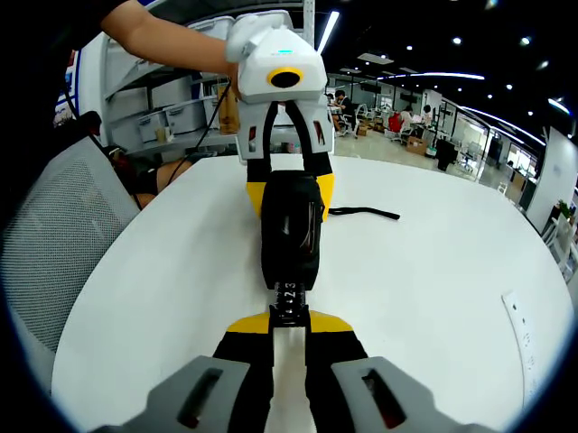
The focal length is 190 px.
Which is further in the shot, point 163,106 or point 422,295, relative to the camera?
point 163,106

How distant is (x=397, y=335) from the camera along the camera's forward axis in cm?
12.2

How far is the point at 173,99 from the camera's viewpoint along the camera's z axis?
64.10 inches

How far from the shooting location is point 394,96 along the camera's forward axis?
14.376 ft

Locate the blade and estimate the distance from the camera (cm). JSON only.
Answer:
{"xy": [287, 300], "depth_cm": 11.9}

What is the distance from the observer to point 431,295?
0.148m

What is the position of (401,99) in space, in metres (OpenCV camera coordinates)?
(3.418, -3.875, 4.361)

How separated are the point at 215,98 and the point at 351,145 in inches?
119.65

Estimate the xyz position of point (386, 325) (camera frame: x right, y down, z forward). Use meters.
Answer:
(0.079, 0.087, 0.131)

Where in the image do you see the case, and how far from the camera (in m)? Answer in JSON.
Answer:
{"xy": [292, 225], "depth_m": 0.127}

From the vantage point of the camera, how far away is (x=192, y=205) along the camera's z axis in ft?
0.908

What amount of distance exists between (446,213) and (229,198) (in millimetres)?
388

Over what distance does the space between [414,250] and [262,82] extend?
24.0cm

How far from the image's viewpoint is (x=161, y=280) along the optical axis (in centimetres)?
16.0

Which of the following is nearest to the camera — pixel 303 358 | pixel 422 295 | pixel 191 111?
pixel 303 358

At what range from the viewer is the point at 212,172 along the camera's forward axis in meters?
0.385

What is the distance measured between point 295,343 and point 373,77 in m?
6.628

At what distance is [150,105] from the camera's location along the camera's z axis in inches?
45.04
